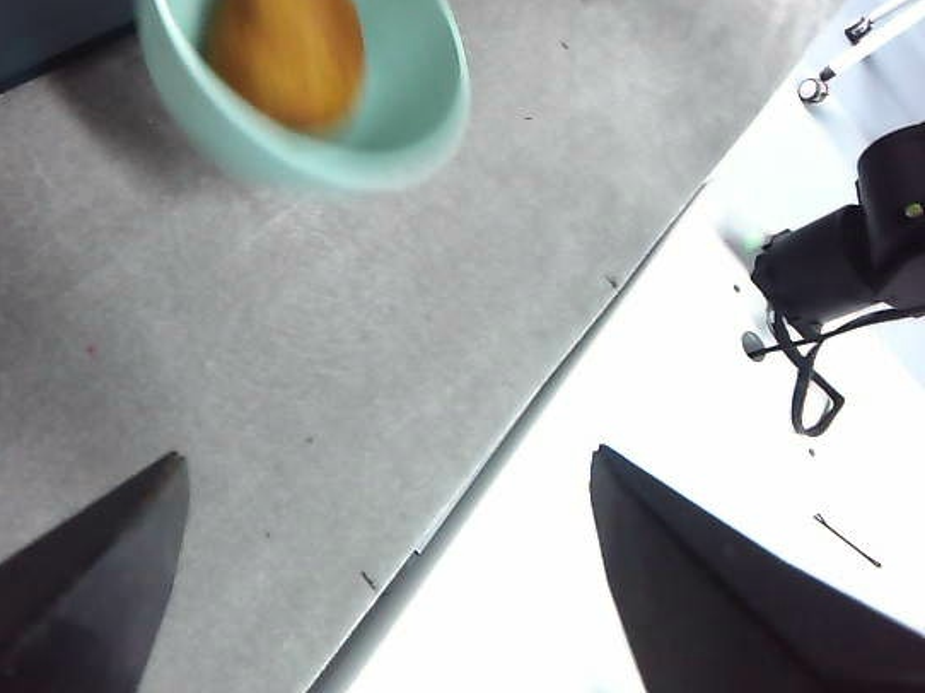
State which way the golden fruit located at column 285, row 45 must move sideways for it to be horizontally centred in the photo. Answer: right
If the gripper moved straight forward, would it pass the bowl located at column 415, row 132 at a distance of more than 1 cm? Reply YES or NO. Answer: YES
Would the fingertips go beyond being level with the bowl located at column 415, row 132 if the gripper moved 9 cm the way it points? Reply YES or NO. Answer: NO
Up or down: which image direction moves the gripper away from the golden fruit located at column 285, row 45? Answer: down
